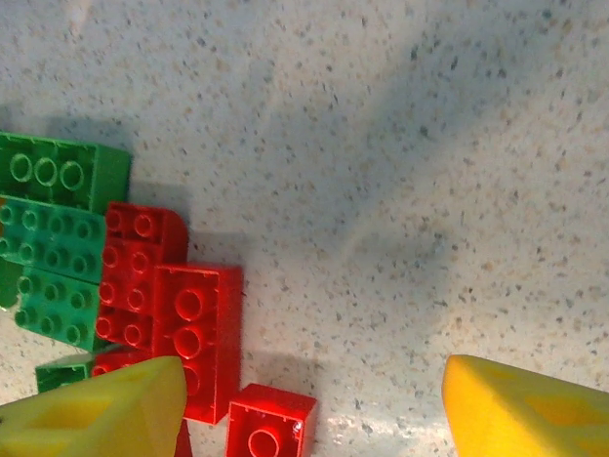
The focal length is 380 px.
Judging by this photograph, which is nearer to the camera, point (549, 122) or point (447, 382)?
point (447, 382)

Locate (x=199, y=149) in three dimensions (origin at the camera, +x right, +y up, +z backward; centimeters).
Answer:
(-4.9, 3.7, -18.1)

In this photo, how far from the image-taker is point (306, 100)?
0.543 feet

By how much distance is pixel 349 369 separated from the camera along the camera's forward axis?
0.526 feet

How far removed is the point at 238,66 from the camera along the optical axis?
175mm

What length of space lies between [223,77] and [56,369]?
158 millimetres

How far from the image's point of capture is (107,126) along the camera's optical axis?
0.645ft

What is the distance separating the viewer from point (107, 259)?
0.564ft

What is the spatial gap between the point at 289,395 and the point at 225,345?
35 mm

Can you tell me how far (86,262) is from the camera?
0.563ft

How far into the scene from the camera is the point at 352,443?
0.16 meters

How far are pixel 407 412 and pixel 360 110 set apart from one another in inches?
4.94

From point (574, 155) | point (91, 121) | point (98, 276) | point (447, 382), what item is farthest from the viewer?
point (91, 121)

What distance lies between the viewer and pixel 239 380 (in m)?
0.17

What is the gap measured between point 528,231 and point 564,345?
1.71 inches

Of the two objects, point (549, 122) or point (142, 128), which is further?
point (142, 128)

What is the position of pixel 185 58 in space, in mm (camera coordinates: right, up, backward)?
(-57, 81, -183)
